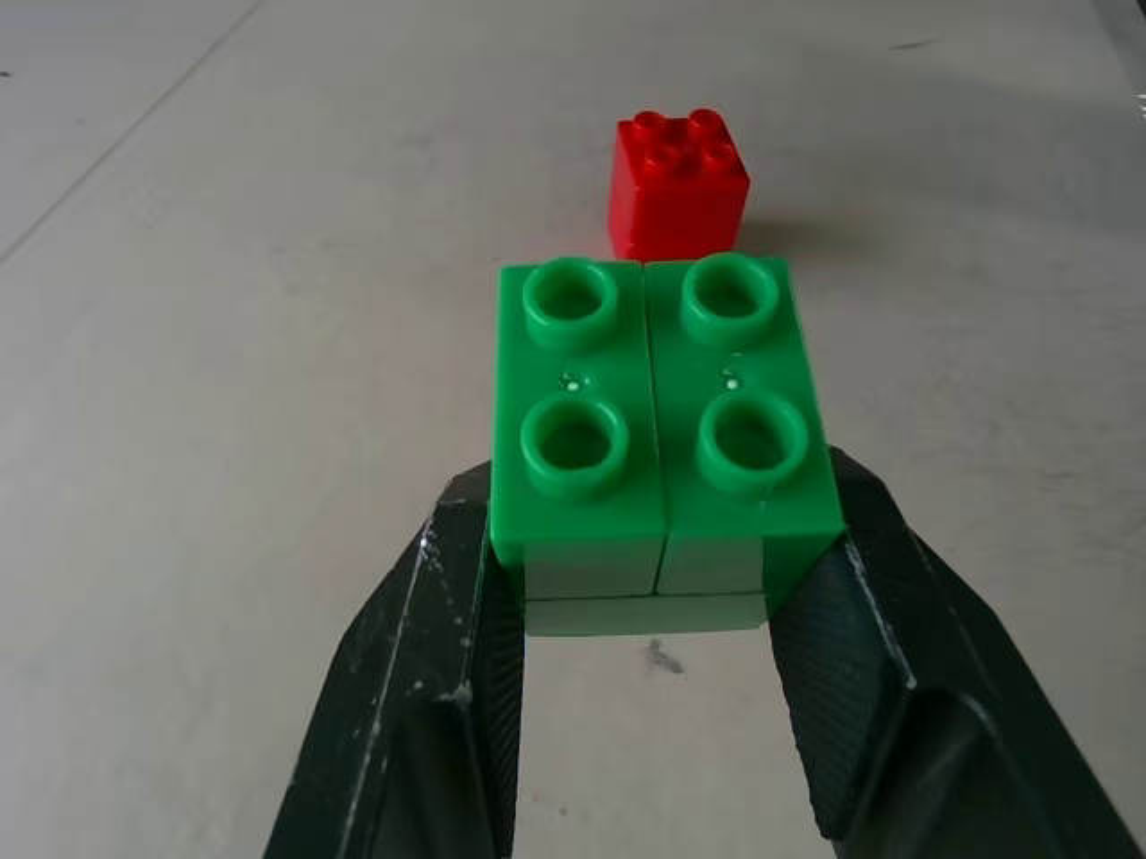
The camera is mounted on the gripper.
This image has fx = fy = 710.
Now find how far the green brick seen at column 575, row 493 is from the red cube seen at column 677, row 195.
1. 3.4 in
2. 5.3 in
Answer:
2. 5.3 in
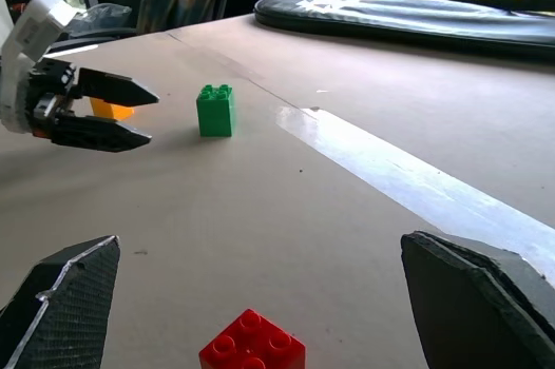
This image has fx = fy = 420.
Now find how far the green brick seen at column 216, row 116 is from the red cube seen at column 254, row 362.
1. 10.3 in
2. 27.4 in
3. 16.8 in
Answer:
1. 10.3 in
